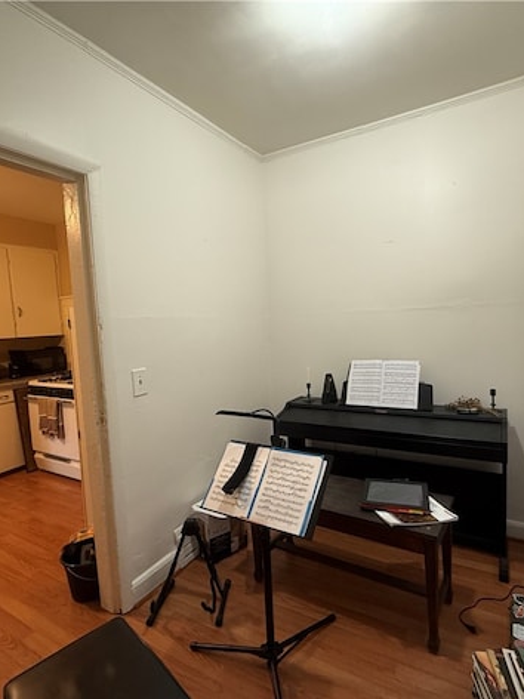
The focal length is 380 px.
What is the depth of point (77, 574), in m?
1.909
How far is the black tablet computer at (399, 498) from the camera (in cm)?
169.8
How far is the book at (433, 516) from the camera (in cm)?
156.6
